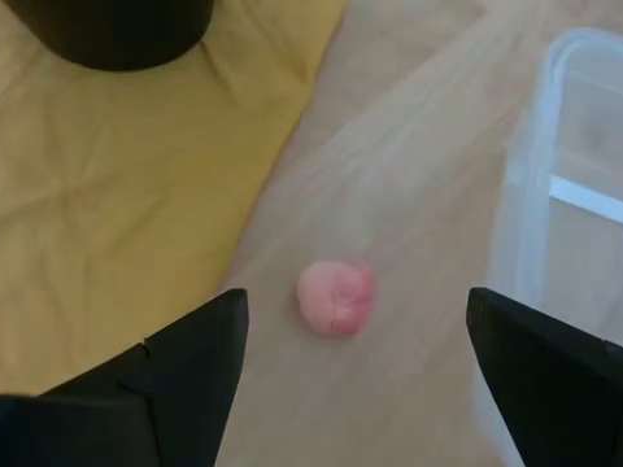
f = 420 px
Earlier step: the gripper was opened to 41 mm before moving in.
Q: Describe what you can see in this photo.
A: A small, round pink object sits on a light brown surface between two dark gripper fingers. A wrinkled yellow cloth covers the left side with a dark, rounded object on it at the top, and a clear plastic container is on the right.
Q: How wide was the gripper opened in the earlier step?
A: The gripper was opened to 41 mm.
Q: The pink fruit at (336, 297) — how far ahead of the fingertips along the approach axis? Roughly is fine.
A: Approximately 4 centimeters.
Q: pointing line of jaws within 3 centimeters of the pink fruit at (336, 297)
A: Yes.
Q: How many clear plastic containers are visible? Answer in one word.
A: One
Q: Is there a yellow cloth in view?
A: Yes, on the left.
